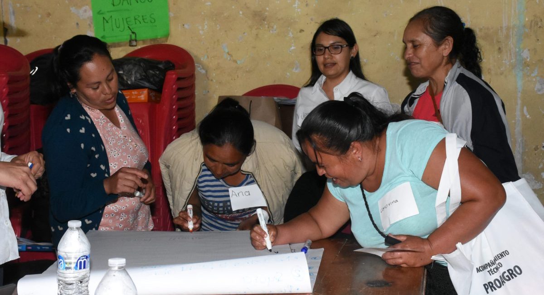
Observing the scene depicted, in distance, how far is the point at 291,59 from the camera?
3.88 m

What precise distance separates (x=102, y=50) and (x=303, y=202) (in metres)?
1.21

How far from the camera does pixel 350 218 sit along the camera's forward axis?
2.23 m

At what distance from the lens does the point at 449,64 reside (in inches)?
104

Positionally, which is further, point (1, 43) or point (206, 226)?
point (1, 43)

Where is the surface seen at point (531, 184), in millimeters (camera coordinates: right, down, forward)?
(1718, 243, 3566)

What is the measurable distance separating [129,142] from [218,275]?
1139 mm

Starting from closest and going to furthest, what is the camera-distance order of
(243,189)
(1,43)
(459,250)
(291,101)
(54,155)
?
(459,250)
(54,155)
(243,189)
(291,101)
(1,43)

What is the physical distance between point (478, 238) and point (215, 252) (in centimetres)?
92

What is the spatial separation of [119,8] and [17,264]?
2172 mm

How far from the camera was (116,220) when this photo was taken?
246 centimetres

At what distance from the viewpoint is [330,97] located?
309 centimetres

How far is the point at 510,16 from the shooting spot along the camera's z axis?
3475 mm

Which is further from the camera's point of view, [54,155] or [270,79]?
[270,79]

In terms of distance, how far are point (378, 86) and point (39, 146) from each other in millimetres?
2181

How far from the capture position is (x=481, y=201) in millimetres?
1768

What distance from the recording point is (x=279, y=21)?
387cm

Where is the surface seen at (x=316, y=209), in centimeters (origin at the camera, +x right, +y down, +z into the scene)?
(18, 25, 220)

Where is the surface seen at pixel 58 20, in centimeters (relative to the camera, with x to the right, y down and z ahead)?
(-168, -100, 423)

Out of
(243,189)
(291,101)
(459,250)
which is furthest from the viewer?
(291,101)

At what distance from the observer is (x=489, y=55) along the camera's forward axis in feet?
11.6

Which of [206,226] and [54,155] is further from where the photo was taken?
[206,226]

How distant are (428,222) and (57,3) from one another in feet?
11.5
